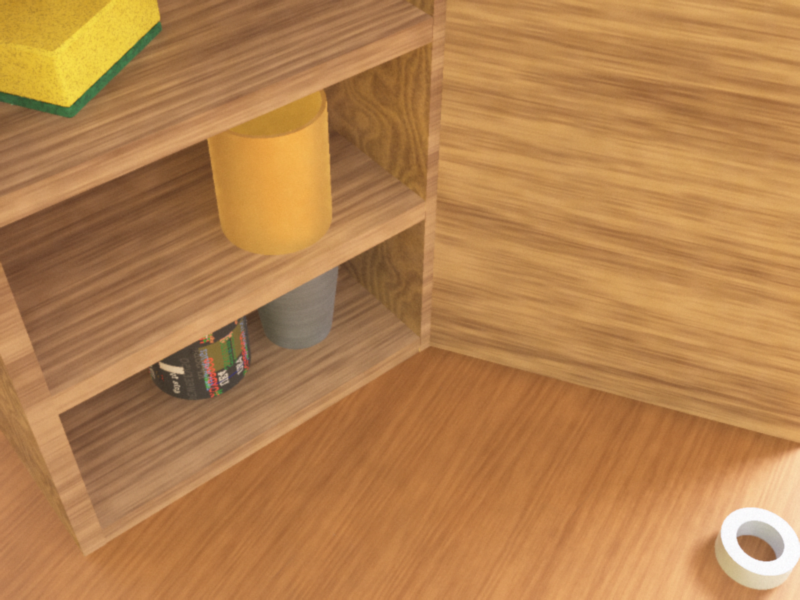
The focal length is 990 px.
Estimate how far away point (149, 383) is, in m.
0.755
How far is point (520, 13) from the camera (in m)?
0.576
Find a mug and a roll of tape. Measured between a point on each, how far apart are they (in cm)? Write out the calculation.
Mug: at (275, 178), depth ≈ 60.5 cm
Roll of tape: at (749, 566), depth ≈ 64.9 cm
Difference in the image plane ≈ 39.4 cm
Depth difference = 64.9 - 60.5 = 4.4 cm
Total distance = √(difference in the image plane² + depth difference²) = √(39.4² + 4.4²) = 39.6 cm
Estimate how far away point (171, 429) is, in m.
0.724
